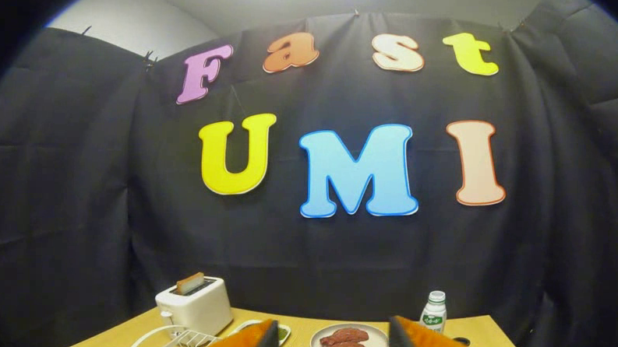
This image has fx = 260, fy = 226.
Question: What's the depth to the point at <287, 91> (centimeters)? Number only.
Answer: 85.5

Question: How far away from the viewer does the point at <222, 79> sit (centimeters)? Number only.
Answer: 94.3

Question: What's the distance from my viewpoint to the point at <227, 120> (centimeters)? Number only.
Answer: 89.5

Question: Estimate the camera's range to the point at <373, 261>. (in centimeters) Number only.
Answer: 68.3

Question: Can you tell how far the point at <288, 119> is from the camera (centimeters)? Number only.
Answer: 83.2

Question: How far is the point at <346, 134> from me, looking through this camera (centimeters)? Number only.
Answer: 77.1

